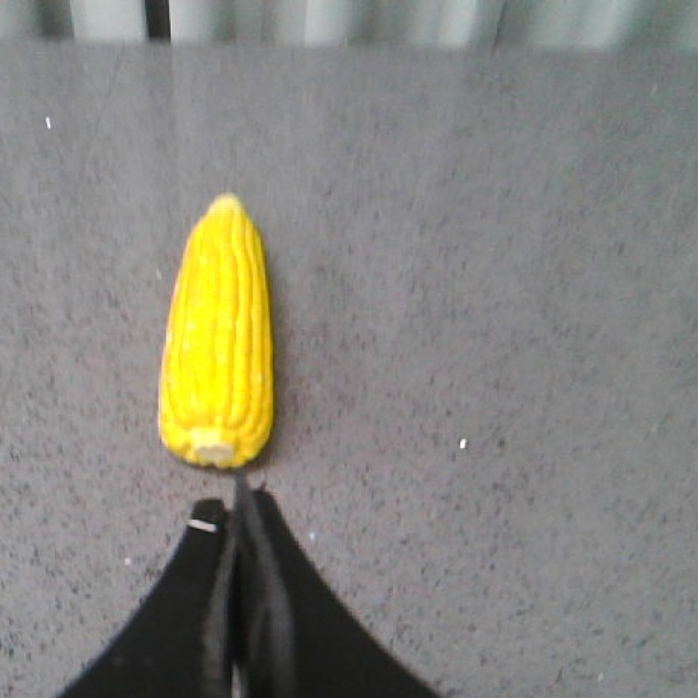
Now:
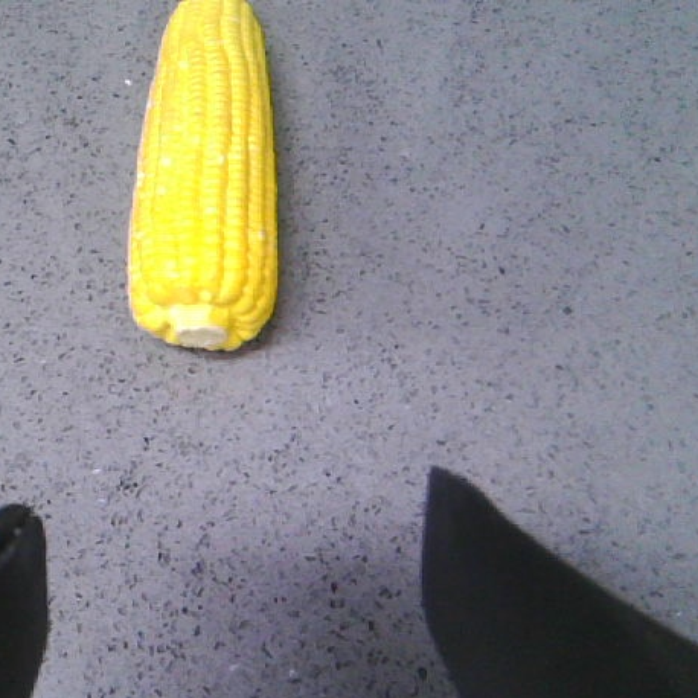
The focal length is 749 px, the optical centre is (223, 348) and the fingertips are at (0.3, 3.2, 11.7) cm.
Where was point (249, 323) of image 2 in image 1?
[251, 444]
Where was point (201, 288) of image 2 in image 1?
[215, 415]
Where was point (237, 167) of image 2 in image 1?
[243, 330]
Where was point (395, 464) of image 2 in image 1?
[368, 558]
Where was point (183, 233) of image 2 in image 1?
[202, 376]
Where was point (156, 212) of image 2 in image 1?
[181, 361]
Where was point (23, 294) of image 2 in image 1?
[73, 426]
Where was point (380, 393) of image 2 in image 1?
[355, 503]
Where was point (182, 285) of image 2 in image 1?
[200, 412]
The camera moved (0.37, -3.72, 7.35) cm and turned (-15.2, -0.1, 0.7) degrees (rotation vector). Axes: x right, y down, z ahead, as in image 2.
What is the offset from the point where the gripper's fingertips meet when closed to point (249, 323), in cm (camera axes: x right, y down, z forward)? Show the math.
Match in image 1: (251, 444)
Lens distortion: small
Corrected for the turn = (251, 444) rotated by (15.2, 0.1, -0.7) degrees = (252, 244)
Parallax in y = 244 - 323 = -79 px
Pixels from centre = 244 - 348 = -104 px
Depth = (focal length × move down - pixels from centre × move ahead) / parallax = (749 × (-3.72) - (-104) × 7.35) / (-79) = (-2786.28 - (-764.4)) / (-79) = -2021.88 / (-79) = 25.6 cm
Right of the camera = (x - centre x) × depth / focal length = (249 - 223) × 25.6 / 749 = 0.9 cm
Down from the camera = (y - centre y) × depth / focal length = (323 - 348) × 25.6 / 749 = -0.9 cm
From the fingertips = (right, down, depth) - fingertips = (0.9, -0.9, 25.6) - (0.3, 3.2, 11.7) = (0.6, -4.1, 13.9) cm
Would closing now pinch that exact spot? no
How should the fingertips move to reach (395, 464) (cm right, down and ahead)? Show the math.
Match in image 1: (368, 558)
Lens distortion: small
Corrected for the turn = (368, 558) rotated by (15.2, 0.1, -0.7) degrees = (365, 352)
Parallax in y = 352 - 464 = -112 px
Pixels from centre = 352 - 348 = 4 px
Depth = (focal length × move down - pixels from centre × move ahead) / parallax = (749 × (-3.72) - 4 × 7.35) / (-112) = (-2786.28 - 29.4) / (-112) = -2815.68 / (-112) = 25.1 cm
Right of the camera = (x - centre x) × depth / focal length = (395 - 223) × 25.1 / 749 = 5.8 cm
Down from the camera = (y - centre y) × depth / focal length = (464 - 348) × 25.1 / 749 = 3.9 cm
From the fingertips = (right, down, depth) - fingertips = (5.8, 3.9, 25.1) - (0.3, 3.2, 11.7) = (5.5, 0.7, 13.4) cm
Would closing now pinch that exact spot? no
